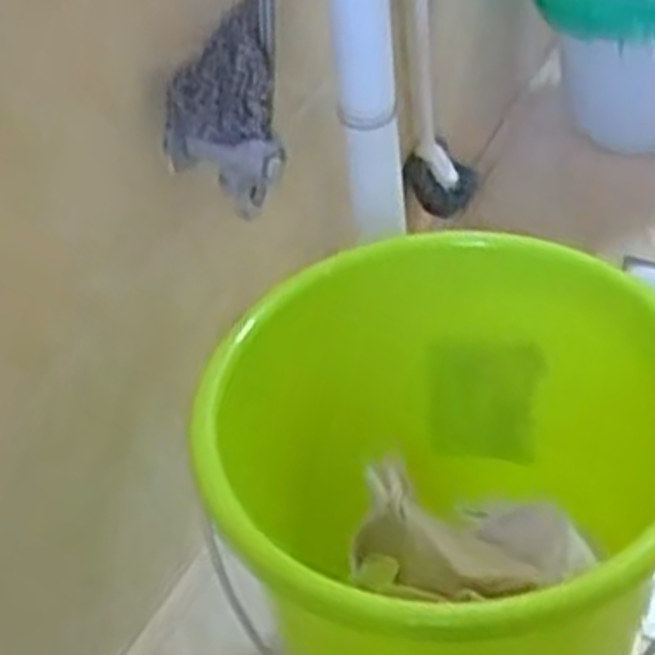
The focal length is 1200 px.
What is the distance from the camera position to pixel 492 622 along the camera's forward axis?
0.625 meters

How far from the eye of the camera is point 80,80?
774 millimetres

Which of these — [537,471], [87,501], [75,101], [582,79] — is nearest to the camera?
[75,101]

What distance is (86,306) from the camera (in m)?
0.829

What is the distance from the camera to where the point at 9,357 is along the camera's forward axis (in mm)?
777

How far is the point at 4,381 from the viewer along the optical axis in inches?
30.68

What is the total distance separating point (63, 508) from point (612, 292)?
0.400 metres

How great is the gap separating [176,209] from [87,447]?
17.8 centimetres

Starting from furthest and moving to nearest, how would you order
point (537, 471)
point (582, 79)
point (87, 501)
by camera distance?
point (582, 79)
point (537, 471)
point (87, 501)

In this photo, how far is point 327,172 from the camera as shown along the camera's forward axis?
1.039m

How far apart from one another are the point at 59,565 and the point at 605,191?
2.881 ft

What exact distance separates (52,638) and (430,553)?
0.843 feet

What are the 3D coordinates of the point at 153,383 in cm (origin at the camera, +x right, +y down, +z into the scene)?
(-12.5, 3.9, 89.2)

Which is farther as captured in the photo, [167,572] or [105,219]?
[167,572]

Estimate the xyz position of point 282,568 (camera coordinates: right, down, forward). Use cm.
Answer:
(-2.3, 12.9, 66.7)

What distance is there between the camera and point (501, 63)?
54.29 inches

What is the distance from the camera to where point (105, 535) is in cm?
87.3

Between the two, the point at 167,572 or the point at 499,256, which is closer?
the point at 499,256

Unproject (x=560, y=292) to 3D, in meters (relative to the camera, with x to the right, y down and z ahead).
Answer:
(0.165, -0.024, 0.847)

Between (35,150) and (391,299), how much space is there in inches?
11.18

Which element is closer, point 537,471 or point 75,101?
point 75,101

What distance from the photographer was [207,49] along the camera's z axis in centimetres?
84.3

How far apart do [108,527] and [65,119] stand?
0.290m
